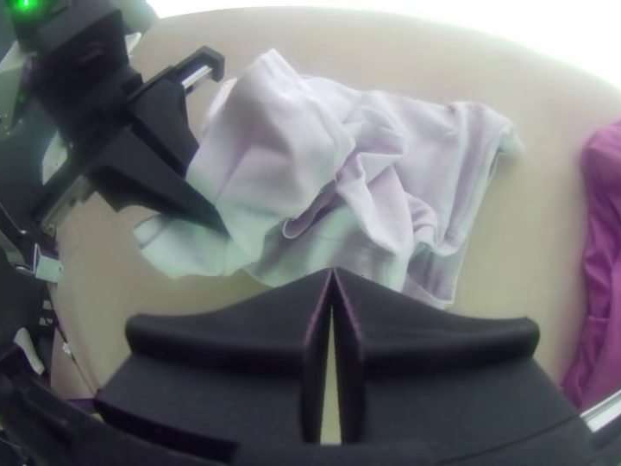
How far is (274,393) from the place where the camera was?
3.9 cm

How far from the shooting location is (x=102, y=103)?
0.114 m

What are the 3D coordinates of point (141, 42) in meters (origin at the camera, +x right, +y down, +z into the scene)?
(-0.498, -0.511, 0.606)

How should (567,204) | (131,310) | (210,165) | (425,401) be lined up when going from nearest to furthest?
(425,401) < (210,165) < (567,204) < (131,310)

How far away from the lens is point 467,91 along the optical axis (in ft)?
0.808

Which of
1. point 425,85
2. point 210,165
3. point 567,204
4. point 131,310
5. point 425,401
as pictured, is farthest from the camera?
point 131,310

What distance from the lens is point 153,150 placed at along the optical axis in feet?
0.424

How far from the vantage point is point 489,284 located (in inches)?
8.14

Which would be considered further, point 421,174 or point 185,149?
point 421,174

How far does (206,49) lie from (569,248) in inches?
12.83

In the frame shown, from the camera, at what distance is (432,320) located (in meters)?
0.052

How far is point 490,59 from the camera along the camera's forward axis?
0.792 ft

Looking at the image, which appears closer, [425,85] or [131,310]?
[425,85]

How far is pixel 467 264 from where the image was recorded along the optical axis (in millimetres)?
217

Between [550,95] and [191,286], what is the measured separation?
1.467 feet

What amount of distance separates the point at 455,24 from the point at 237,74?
31.0 cm

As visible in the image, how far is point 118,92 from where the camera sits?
0.119 metres

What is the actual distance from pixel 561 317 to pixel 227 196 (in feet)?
0.866

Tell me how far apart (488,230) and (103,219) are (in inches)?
21.69

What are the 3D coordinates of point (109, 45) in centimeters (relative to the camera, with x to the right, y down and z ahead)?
(-10.2, -8.6, 9.7)

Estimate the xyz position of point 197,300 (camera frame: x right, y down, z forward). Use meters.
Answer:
(-0.126, 0.078, 0.309)

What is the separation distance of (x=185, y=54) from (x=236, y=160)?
50.3 centimetres

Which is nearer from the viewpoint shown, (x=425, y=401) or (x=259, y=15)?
(x=425, y=401)
